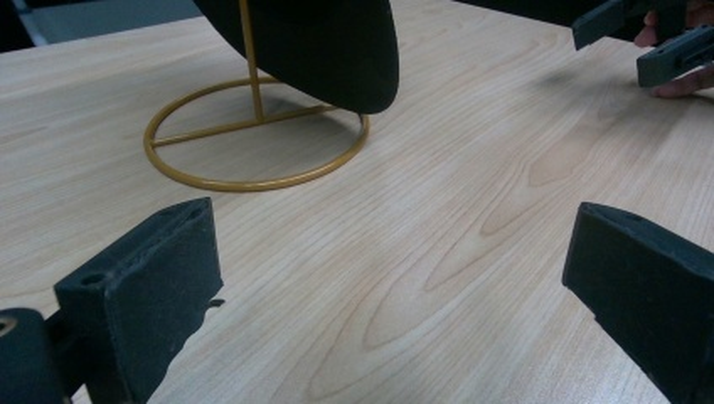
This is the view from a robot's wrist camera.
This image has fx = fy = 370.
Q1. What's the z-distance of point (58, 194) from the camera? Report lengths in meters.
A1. Seen from the camera, point (58, 194) lies at a depth of 0.210 meters.

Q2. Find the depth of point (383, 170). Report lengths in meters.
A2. The camera is separated from point (383, 170) by 0.234 meters.

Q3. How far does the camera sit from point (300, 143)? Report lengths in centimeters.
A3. Looking through the camera, point (300, 143) is about 25.4 centimeters away.

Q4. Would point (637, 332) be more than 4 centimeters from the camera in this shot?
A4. yes

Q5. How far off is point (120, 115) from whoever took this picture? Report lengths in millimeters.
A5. From the lens, point (120, 115) is about 282 millimeters away.

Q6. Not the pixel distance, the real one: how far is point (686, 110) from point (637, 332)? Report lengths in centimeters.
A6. The vector from point (686, 110) to point (637, 332) has a length of 34.5 centimeters.

